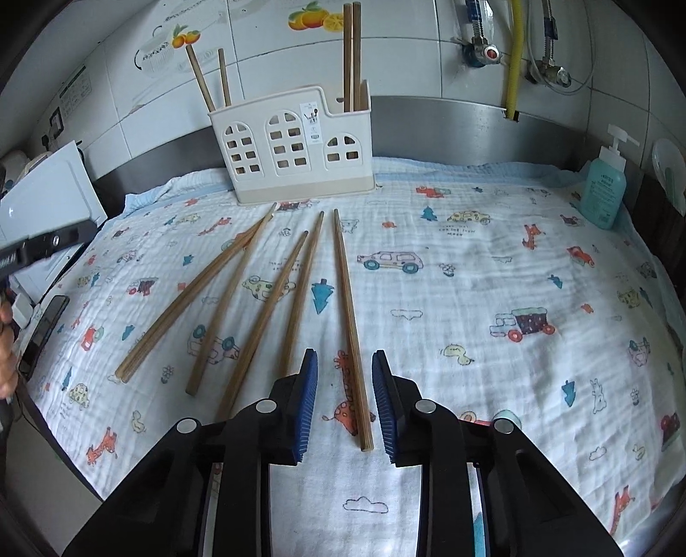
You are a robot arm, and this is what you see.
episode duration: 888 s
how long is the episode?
The episode is 888 s long.
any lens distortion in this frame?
Yes, there's wide-angle distortion, with straight lines bending and the corners darkened.
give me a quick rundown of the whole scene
A black two-jaw gripper is over a counter covered with a white cloth printed with cars, trains and animals, with several wooden chopsticks lying on it. A white slotted holder with more chopsticks stands at the back against a tiled wall, and a teal pump bottle is on the right. At the left edge, part of a hand and another dark device are visible.
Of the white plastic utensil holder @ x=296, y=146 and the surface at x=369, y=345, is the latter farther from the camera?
no
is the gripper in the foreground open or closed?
It's open, with a gap between the two jaws.
